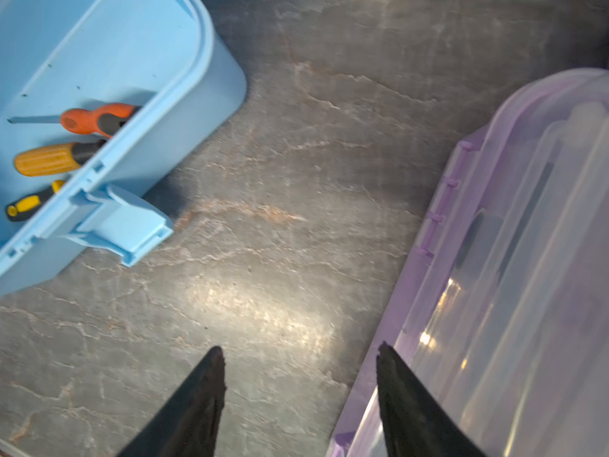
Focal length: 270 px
> Say the move that gets the fingers lined up with the light-blue toolbox @ (x=39, y=103). In cm, please. Use a full sentence.
The in-plane displacement between the gripper axis and the light-blue toolbox @ (x=39, y=103) amounts to 22.6cm left and 6.3cm up.
> How far must the end effector move forward until its tips are level with the light-blue toolbox @ (x=39, y=103)? In cm, please. Use a full sentence.
The light-blue toolbox @ (x=39, y=103) lies ahead of the gripper tips, along the gripper axis, by 18.2cm.
